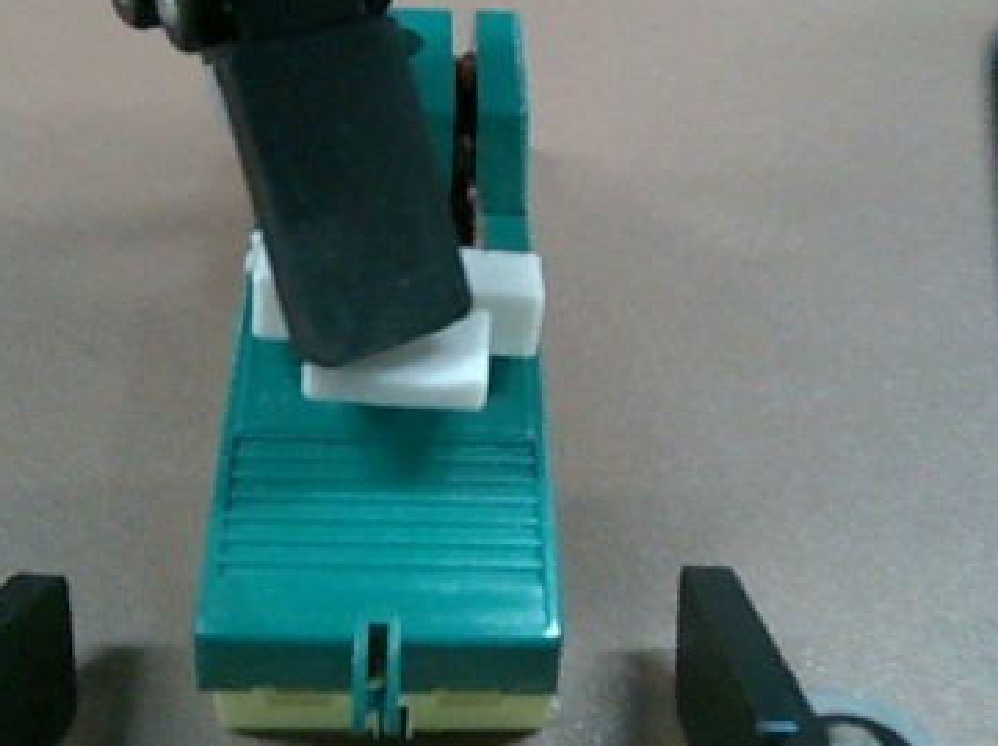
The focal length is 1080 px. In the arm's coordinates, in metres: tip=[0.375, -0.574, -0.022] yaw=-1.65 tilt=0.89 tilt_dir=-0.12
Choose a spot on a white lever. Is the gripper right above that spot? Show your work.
White lever: at (438, 371)
Spot straight below the gripper: (372, 629)
Error right in the image: about 0.008 m
Error up in the image: about 0.007 m
Image right, in the arm's axes = (cos(yaw), sin(yaw)) = (cos(-1.65), sin(-1.65)) = (-0.079, -0.997)
Image up, in the arm's axes = (-sin(yaw), cos(yaw)) = (0.997, -0.079)
Move = error right * image right + error up * image up = 0.008 * (-0.079, -0.997) + 0.007 * (0.997, -0.079) = (0.006, -0.009) m
New position = tip + move = (0.375, -0.574) + (0.006, -0.009) = (0.381, -0.583) m
Distance to move = sqrt(0.006^2 + (-0.009)^2) = 0.011 m
Lined up (within 0.02 m)? 0.011 < 0.02, so yes
